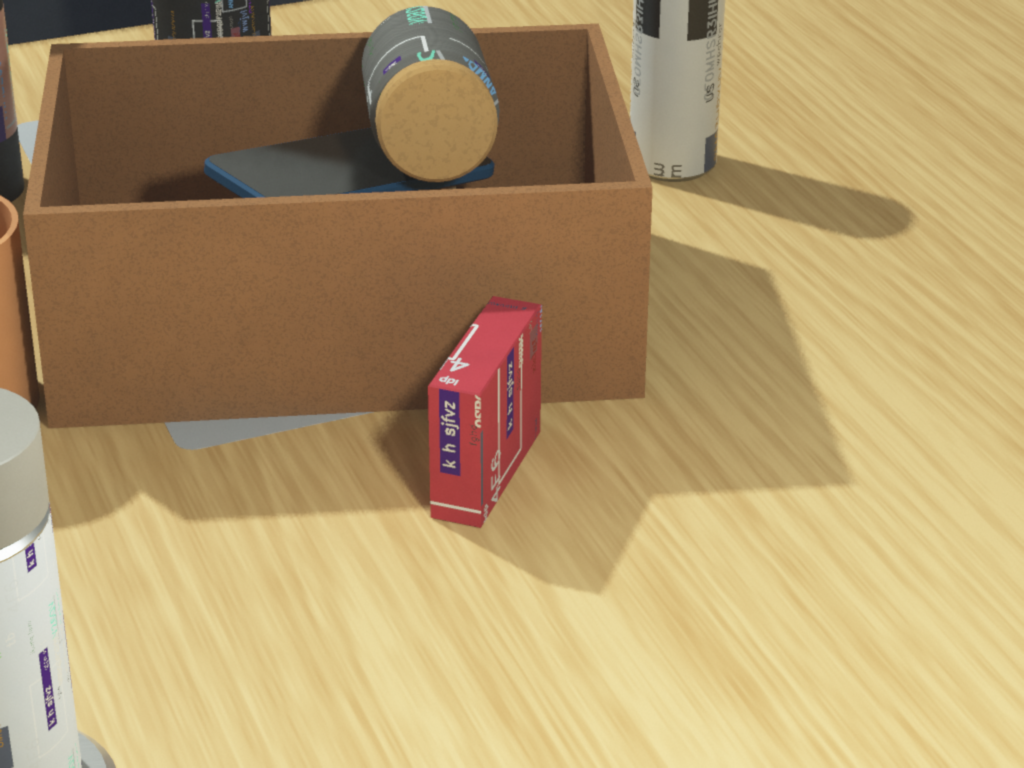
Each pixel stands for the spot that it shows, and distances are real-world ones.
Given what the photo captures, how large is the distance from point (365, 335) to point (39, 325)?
0.158 metres

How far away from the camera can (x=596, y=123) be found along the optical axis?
4.217 ft

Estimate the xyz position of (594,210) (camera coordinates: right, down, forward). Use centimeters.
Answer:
(4.0, -8.4, 114.5)

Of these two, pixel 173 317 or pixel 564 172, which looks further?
pixel 564 172

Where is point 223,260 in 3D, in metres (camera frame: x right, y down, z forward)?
(-0.139, -0.059, 1.139)

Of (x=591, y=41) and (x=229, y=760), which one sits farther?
(x=591, y=41)

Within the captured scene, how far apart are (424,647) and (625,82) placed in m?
0.599

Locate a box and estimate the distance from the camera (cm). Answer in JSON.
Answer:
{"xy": [485, 411], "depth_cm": 108.0}

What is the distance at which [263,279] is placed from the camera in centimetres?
114.7

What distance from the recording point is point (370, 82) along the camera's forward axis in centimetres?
121.1

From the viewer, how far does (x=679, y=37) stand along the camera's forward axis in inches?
53.45

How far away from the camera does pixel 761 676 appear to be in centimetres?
101.5

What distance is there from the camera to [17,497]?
0.761m

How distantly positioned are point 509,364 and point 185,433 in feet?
0.589

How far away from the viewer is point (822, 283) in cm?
130.7

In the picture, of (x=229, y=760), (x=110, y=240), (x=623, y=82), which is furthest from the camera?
(x=623, y=82)

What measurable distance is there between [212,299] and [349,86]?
208 mm

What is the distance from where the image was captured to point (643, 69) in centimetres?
137.9
